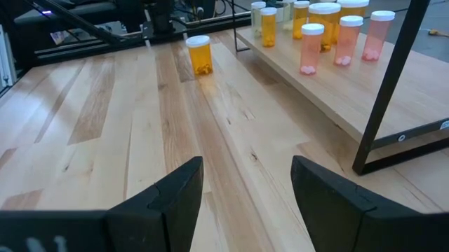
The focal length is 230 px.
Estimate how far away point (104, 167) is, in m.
0.278
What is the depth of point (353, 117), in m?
0.233
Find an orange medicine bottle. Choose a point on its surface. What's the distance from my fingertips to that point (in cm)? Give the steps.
Where the fingertips would meet: at (250, 166), depth ≈ 10.9 cm
Orange medicine bottle: at (198, 54), depth ≈ 43.4 cm
Forward = object depth − fingertip depth = 43.4 − 10.9 = 32.5 cm
Right of the fingertips ≈ -6.7 cm
Down from the fingertips ≈ -15.7 cm
Straight-line distance = √(forward² + right² + down²) = √(32.5² + (-6.7)² + (-15.7)²) = 36.7 cm
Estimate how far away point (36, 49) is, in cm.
62.4
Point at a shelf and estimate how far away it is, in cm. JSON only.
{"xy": [330, 94], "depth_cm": 26.9}
